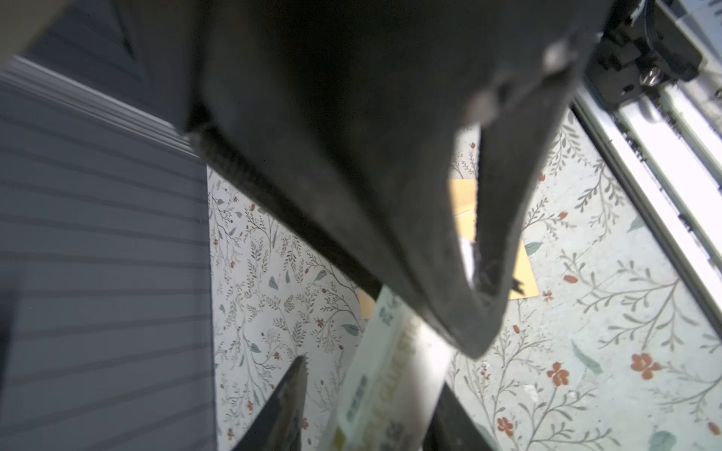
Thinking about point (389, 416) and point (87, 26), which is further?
point (87, 26)

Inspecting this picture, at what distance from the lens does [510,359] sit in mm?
269

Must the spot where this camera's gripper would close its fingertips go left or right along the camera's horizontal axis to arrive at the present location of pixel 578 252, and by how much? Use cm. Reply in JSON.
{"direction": "right", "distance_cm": 21.9}

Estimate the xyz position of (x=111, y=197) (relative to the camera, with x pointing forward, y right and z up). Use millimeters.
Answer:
(516, -509, 53)

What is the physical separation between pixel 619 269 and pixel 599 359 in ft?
0.262

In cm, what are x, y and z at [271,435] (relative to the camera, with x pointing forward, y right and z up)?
(6.1, -2.2, -4.8)

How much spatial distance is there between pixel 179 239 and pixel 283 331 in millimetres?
357

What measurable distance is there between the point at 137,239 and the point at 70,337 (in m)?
0.185

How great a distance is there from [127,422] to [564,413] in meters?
0.637

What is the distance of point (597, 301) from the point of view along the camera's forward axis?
24.0cm

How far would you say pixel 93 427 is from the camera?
1.301ft

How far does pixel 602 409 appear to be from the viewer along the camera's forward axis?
0.227 m

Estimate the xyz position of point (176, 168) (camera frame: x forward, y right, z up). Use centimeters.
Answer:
(64.8, -47.4, 13.6)

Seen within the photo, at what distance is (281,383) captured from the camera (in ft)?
0.256

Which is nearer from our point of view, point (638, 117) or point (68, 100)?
point (638, 117)

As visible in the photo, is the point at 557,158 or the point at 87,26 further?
the point at 87,26

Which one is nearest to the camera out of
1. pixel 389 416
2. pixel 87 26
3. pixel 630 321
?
pixel 389 416

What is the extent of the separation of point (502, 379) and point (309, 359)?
0.903 ft

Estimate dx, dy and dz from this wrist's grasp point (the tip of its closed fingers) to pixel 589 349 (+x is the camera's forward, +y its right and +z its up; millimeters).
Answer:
(144, 216, -58)

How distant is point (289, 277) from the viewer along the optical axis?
0.460m

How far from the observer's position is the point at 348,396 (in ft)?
0.222

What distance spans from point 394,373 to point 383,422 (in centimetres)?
1.1

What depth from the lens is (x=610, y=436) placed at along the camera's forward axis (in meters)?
0.222

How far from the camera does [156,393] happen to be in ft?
1.549

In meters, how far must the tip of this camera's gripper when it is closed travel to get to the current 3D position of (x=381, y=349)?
0.036

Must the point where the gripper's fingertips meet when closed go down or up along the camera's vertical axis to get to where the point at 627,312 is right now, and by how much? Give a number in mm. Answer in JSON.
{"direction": "down", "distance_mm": 22}

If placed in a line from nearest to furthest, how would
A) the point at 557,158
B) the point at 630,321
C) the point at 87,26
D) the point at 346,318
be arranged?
the point at 630,321
the point at 557,158
the point at 346,318
the point at 87,26
